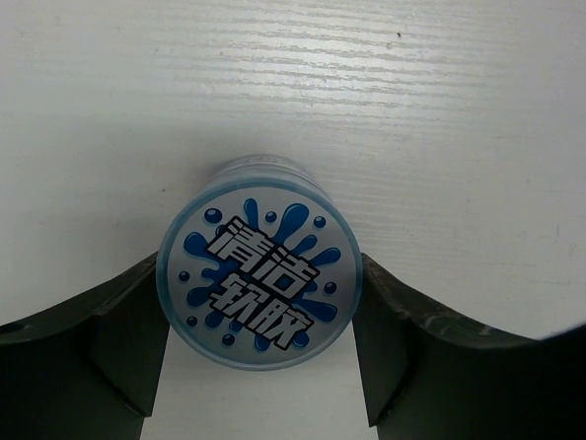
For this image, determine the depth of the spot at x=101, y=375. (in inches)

3.3 inches.

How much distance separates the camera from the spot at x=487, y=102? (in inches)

7.1 inches.

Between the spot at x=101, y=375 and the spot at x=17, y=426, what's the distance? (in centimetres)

2.2 centimetres.

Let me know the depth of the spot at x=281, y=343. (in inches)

4.9 inches.

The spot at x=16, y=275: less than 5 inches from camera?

No.

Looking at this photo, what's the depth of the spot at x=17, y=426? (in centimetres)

6.1 centimetres.

